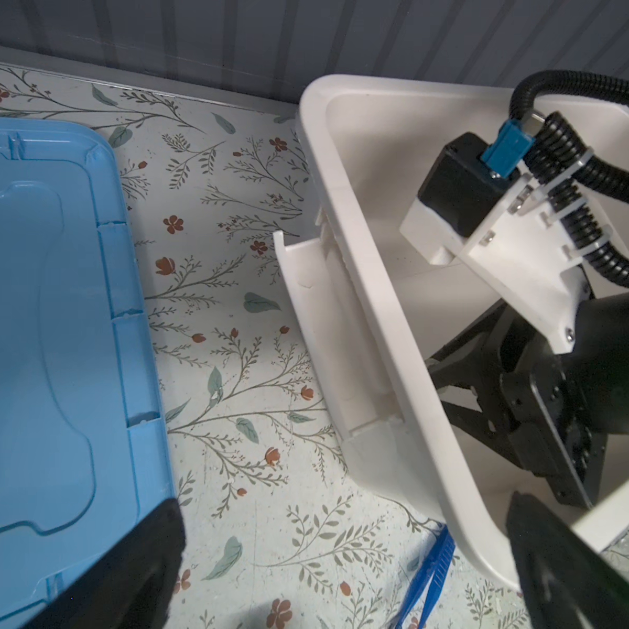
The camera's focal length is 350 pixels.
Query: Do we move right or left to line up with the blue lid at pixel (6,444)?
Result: I'd say left.
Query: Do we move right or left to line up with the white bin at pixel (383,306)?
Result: I'd say right.
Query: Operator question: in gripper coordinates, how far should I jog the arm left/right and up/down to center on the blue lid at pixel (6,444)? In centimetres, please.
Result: It's 20.7 cm left and 7.5 cm down.
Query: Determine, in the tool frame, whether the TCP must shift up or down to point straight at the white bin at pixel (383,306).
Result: Move up.
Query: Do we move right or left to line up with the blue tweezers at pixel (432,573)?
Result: I'd say right.
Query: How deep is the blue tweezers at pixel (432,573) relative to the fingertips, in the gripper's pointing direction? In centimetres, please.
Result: Estimated 9.7 cm.
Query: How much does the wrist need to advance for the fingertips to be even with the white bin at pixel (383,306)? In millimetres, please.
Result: Roughly 70 mm ahead of the tips.
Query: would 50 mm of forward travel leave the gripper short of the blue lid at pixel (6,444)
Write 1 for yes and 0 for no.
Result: 1
